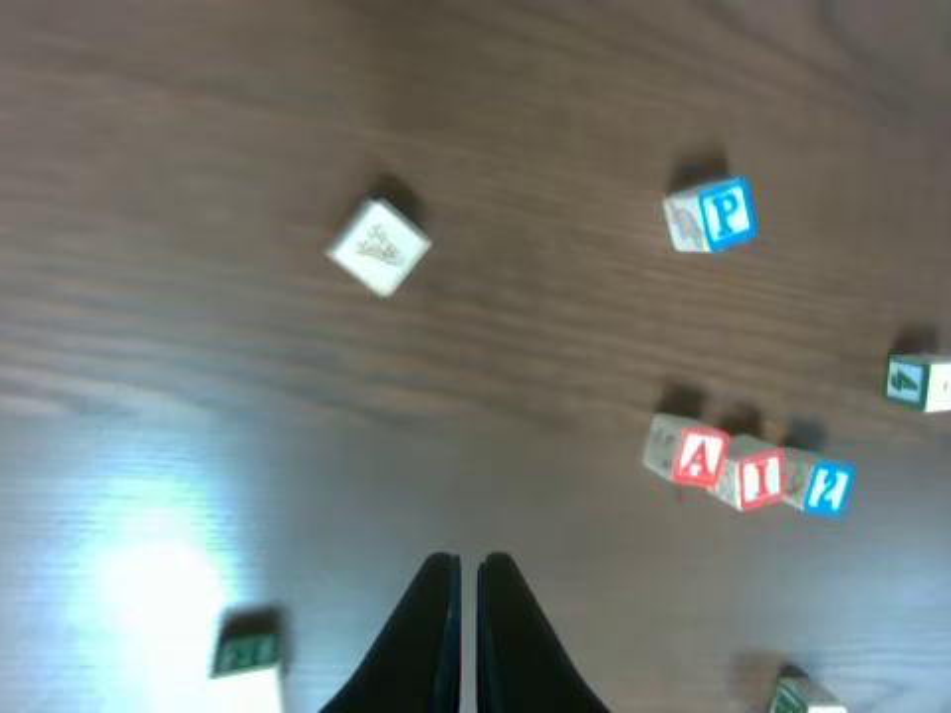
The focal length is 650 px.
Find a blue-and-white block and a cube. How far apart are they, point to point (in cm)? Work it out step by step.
Blue-and-white block: at (819, 478), depth ≈ 36.0 cm
Cube: at (928, 377), depth ≈ 37.3 cm
Offset across the image ≈ 9.1 cm
Depth offset = 37.3 - 36.0 = 1.3 cm
Total distance = √(offset across the image² + depth offset²) = √(9.1² + 1.3²) = 9.2 cm
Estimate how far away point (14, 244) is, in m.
0.266
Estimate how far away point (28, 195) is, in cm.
26.4
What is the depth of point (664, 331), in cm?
35.6
